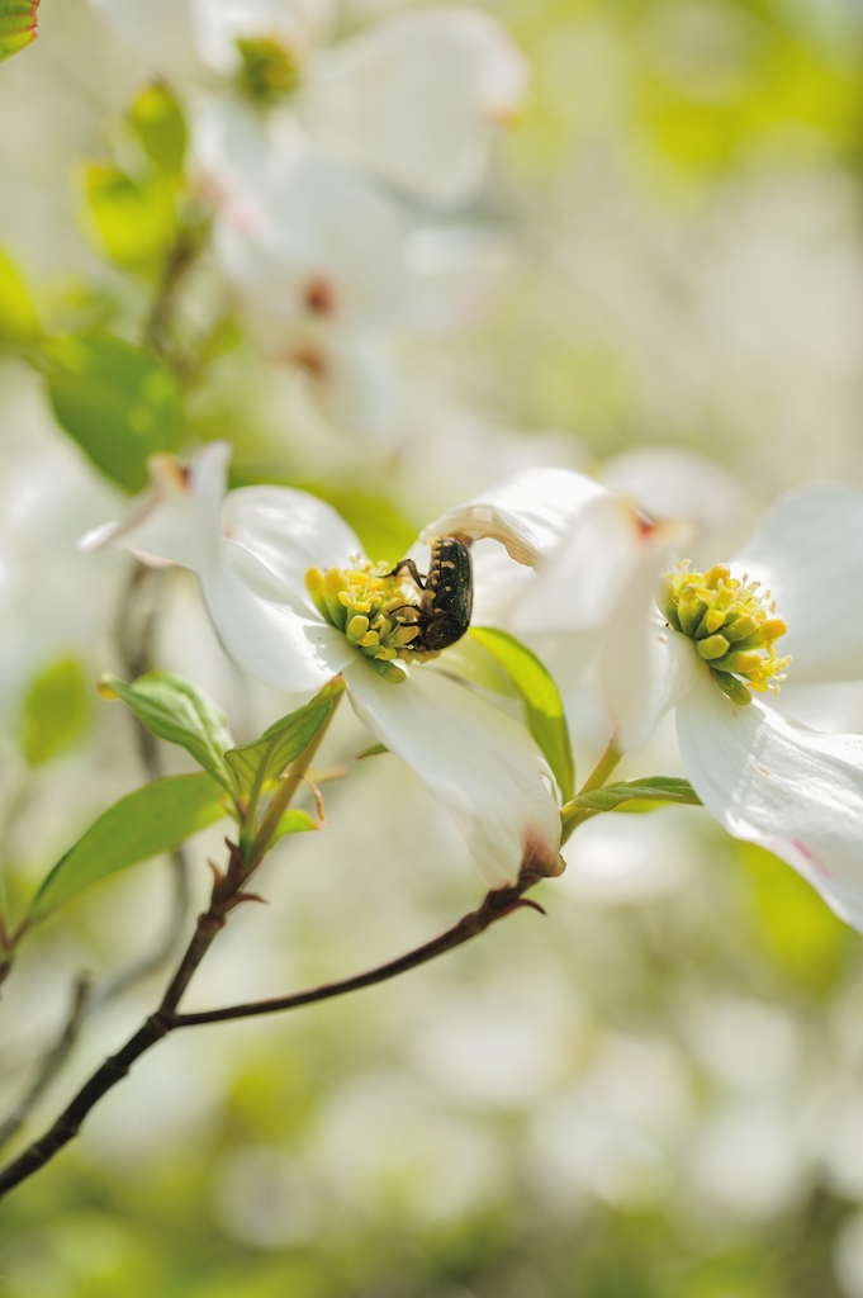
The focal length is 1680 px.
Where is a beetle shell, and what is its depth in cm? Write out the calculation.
Location: (446, 593)
Edges: (441, 648), (453, 536)
Size in the image = √((453 - 441)² + (648 - 536)²) = 113 px
True size ≈ 1.4 cm
Depth = focal length × true size / size in the image = 1680 × 1.4 / 113 = 20.8 cm
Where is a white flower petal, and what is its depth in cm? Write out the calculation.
Location: (645, 652)
Edges: (635, 751), (655, 530)
Size in the image = √((655 - 635)² + (751 - 530)²) = 222 px
True size ≈ 2.3 cm
Depth = focal length × true size / size in the image = 1680 × 2.3 / 222 = 17.4 cm
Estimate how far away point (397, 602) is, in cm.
21.3
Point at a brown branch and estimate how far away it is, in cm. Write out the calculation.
Location: (380, 971)
Edges: (172, 1026), (536, 904)
Size in the image = √((536 - 172)² + (1026 - 904)²) = 384 px
True size ≈ 4.6 cm
Depth = focal length × true size / size in the image = 1680 × 4.6 / 384 = 20.1 cm
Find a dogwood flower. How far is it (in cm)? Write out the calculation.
Location: (351, 634)
Edges: (152, 463), (556, 848)
Size in the image = √((556 - 152)² + (848 - 463)²) = 558 px
True size ≈ 6.8 cm
Depth = focal length × true size / size in the image = 1680 × 6.8 / 558 = 20.5 cm
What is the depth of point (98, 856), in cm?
21.7
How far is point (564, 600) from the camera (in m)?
0.18
